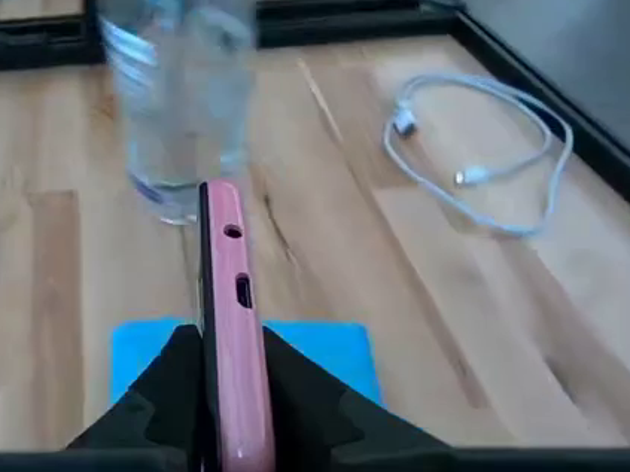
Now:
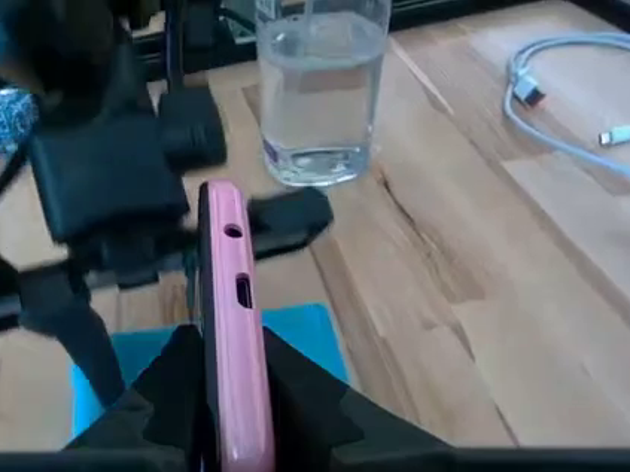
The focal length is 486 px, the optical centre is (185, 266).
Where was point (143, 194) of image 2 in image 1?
moved
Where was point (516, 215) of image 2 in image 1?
[375, 242]
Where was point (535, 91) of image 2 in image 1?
[411, 125]
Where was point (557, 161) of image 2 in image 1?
[419, 195]
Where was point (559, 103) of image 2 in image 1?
[430, 138]
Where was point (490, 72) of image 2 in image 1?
[378, 100]
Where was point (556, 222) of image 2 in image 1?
[406, 253]
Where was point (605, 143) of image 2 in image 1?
[459, 183]
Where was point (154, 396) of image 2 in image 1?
on the gripper
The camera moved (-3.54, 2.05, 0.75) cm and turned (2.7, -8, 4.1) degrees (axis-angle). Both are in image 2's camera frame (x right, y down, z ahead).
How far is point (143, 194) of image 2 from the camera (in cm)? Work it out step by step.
Same point in image 1: it moved, so can't triangulate
Estimated depth ≈ 16.5 cm
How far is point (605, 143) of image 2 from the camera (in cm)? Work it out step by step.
Same point in image 1: (459, 183)
Lens distortion: small
With the camera's turn undone = (459, 183) rotated by (-2.7, 8, -4.1) degrees = (547, 176)
Parallax in x = 547 − 605 = -58 px
Pixels from centre = 547 − 185 = 362 px
Depth = (focal length × move right − pixels from centre × move ahead) ÷ parallax = (486 × (-3.54) − 362 × 0.75) ÷ (-58) = (-1720.44 − 271.5) ÷ (-58) = -1991.94 ÷ (-58) = 34.3 cm
